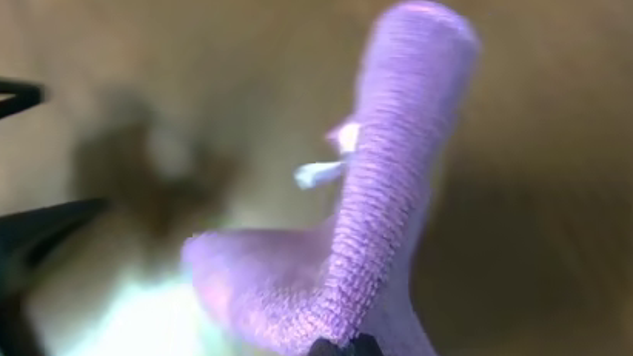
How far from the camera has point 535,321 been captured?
1.176 ft

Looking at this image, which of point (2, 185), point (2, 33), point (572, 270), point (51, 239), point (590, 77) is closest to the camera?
point (51, 239)

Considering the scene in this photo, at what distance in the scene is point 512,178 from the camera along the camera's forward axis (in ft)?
1.250

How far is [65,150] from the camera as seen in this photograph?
16.96 inches

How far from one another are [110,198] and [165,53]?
132mm

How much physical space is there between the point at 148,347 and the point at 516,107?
13.57 inches

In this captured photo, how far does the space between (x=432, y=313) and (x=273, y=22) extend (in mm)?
272

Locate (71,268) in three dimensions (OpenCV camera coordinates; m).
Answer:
(-0.197, 0.074, 0.408)

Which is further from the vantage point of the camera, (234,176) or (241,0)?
(241,0)

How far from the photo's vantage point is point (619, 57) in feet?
1.279

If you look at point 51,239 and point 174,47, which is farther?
point 174,47

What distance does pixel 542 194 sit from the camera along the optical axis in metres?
0.376

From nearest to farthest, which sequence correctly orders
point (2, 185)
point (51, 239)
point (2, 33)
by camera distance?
1. point (51, 239)
2. point (2, 185)
3. point (2, 33)

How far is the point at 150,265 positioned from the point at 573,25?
1.289ft

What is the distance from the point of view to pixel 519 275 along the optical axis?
0.366 metres

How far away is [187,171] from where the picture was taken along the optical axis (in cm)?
41.4

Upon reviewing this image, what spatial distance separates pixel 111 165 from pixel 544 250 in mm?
353

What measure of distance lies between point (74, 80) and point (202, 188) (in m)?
0.153

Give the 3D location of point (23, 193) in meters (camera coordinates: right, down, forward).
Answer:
(-0.245, 0.013, 0.427)

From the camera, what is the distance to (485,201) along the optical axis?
380 mm

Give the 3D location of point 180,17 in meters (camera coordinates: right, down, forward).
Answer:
(-0.117, -0.139, 0.442)

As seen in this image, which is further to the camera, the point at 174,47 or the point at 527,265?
the point at 174,47

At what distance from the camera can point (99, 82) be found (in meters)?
0.440
